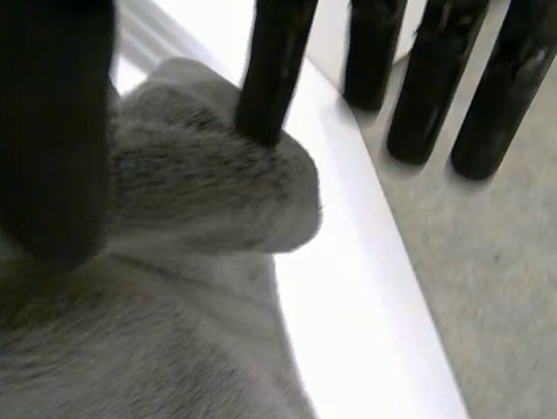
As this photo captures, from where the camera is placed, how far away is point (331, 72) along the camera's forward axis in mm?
830

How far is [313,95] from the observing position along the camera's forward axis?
0.72 m

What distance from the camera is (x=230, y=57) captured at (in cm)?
56.6

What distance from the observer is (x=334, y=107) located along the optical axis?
0.76 metres

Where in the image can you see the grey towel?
(111, 382)

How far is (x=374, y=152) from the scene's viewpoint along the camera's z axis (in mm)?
775
